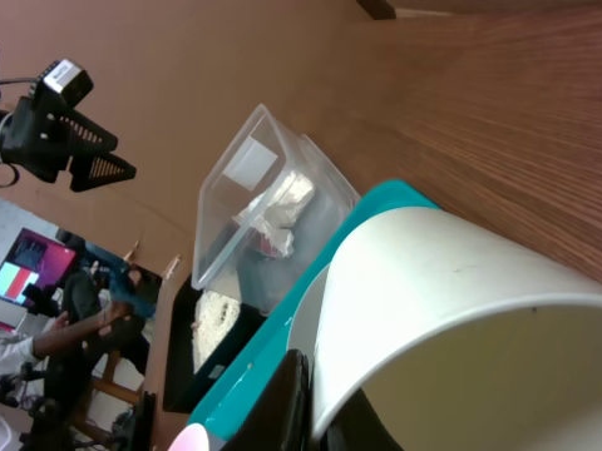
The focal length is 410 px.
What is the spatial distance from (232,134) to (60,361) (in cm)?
160.6

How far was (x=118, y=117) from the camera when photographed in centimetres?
91.4

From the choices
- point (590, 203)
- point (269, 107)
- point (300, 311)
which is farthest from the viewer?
point (269, 107)

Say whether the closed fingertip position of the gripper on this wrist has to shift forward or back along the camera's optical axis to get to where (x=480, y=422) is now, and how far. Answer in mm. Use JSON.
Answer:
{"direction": "forward", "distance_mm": 36}

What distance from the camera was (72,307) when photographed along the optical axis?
2210 millimetres

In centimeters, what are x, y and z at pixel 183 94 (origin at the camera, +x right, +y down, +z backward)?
(-26.3, -29.5, -92.0)

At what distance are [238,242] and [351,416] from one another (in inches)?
14.56

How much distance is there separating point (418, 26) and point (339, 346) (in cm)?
60.7

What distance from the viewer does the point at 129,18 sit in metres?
0.842

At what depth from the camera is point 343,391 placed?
69 millimetres

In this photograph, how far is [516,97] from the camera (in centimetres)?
34.0

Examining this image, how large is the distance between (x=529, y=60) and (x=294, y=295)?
32.3 centimetres

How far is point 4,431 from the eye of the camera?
494 millimetres

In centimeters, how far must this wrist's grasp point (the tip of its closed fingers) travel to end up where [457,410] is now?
6.7

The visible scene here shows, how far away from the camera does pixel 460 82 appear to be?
0.419 meters

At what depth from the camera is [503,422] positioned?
0.130 meters

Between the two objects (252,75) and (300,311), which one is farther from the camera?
(252,75)

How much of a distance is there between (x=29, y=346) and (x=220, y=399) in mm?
1796

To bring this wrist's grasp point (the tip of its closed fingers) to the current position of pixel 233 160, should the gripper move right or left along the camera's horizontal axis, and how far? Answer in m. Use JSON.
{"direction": "left", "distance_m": 0.119}

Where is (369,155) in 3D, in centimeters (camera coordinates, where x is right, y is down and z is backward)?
(8.4, -8.6, -49.8)

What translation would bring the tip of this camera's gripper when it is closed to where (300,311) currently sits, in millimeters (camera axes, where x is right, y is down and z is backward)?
(-3, 39, -256)

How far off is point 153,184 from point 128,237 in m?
0.157

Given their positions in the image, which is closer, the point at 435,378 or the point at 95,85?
the point at 435,378

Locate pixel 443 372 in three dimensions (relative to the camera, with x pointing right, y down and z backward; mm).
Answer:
(48, 49, -134)

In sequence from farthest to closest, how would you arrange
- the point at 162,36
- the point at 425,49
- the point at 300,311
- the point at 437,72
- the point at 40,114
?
the point at 162,36, the point at 425,49, the point at 437,72, the point at 40,114, the point at 300,311

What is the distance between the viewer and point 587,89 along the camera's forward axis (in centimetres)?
28.5
